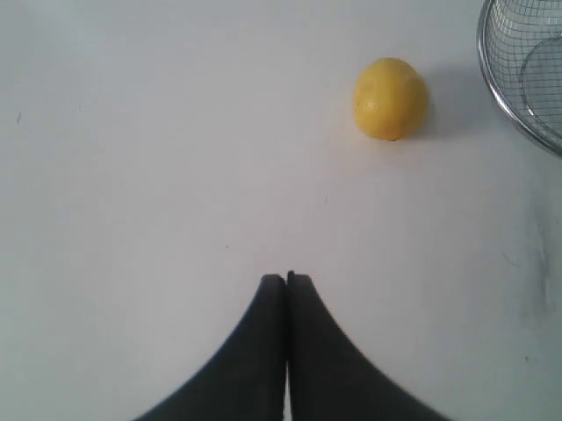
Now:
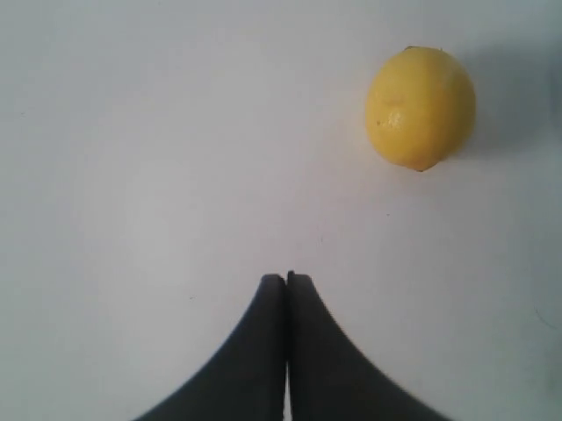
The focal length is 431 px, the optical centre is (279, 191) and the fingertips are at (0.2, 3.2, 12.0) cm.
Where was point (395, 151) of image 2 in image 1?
[371, 123]
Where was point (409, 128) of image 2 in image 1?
[380, 107]
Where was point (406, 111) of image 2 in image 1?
[376, 92]
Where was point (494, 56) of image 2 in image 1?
[445, 72]
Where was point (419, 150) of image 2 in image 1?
[388, 122]
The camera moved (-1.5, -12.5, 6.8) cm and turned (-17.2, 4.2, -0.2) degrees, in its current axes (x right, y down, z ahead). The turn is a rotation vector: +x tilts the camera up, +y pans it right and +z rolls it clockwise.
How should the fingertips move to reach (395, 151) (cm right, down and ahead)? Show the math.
Same point in image 1: (371, 123)
Lens distortion: small
Without the rotation = (371, 123) rotated by (17.2, -4.2, 0.2) degrees = (346, -18)
Parallax in y = -18 - 151 = -169 px
Pixels from centre = -18 - 191 = -209 px
Depth = (focal length × move down - pixels from centre × move ahead) / parallax = (431 × (-12.5) - (-209) × 6.8) / (-169) = (-5387.5 - (-1421.2)) / (-169) = -3966.3 / (-169) = 23.5 cm
Right of the camera = (x - centre x) × depth / focal length = (395 - 279) × 23.5 / 431 = 6.3 cm
Down from the camera = (y - centre y) × depth / focal length = (151 - 191) × 23.5 / 431 = -2.2 cm
Offset = (right, down, depth) - fingertips = (6.3, -2.2, 23.5) - (0.2, 3.2, 12.0) = (6.1, -5.4, 11.5) cm
Between the fingers? no
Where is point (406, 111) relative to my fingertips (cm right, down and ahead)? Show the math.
Same point in image 1: (376, 92)
Lens distortion: small
Without the rotation = (376, 92) rotated by (17.2, -4.2, 0.2) degrees = (354, -56)
Parallax in y = -56 - 111 = -167 px
Pixels from centre = -56 - 191 = -247 px
Depth = (focal length × move down - pixels from centre × move ahead) / parallax = (431 × (-12.5) - (-247) × 6.8) / (-167) = (-5387.5 - (-1679.6)) / (-167) = -3707.9 / (-167) = 22.2 cm
Right of the camera = (x - centre x) × depth / focal length = (406 - 279) × 22.2 / 431 = 6.5 cm
Down from the camera = (y - centre y) × depth / focal length = (111 - 191) × 22.2 / 431 = -4.1 cm
Offset = (right, down, depth) - fingertips = (6.5, -4.1, 22.2) - (0.2, 3.2, 12.0) = (6.3, -7.3, 10.2) cm
Between the fingers? no
